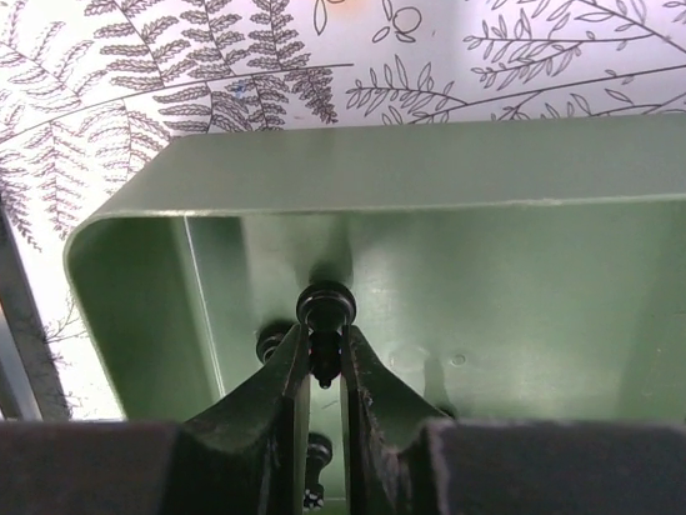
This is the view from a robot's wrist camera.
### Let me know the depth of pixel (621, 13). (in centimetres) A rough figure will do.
13

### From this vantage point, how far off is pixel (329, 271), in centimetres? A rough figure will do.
17

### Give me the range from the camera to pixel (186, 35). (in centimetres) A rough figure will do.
13

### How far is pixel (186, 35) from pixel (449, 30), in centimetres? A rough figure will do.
7

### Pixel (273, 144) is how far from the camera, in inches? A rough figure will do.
5

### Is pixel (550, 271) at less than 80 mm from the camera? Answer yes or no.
No

